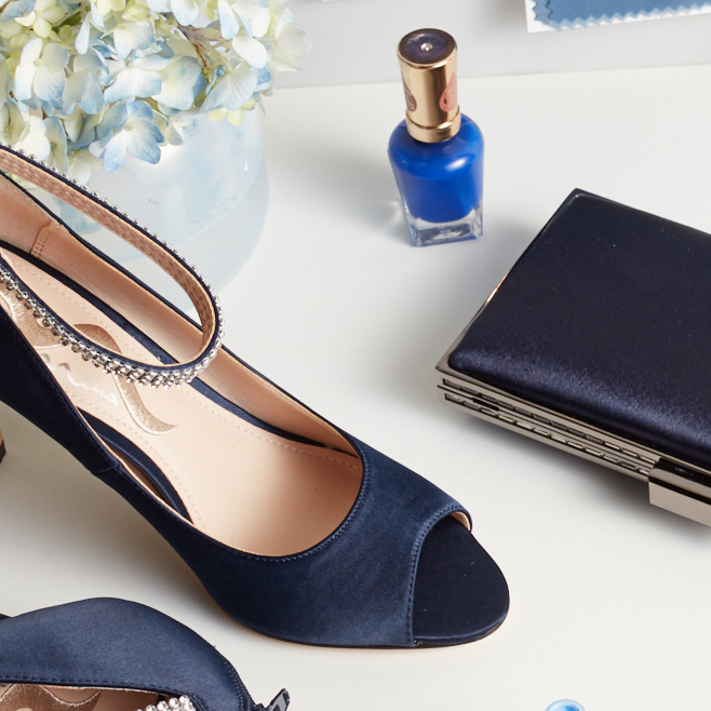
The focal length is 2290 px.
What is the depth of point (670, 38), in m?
0.950
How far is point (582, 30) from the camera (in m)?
0.941
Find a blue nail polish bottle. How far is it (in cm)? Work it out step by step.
Position in the image: (436, 144)
Endpoints: (424, 27), (446, 241)
Span in pixels = sqrt((446 - 424)**2 + (241 - 27)**2) = 215 px
True span ~ 8.1 cm
Depth = focal length * true span / span in pixels = 2290 * 8.1 / 215 = 86.3 cm
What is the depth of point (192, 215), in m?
0.843
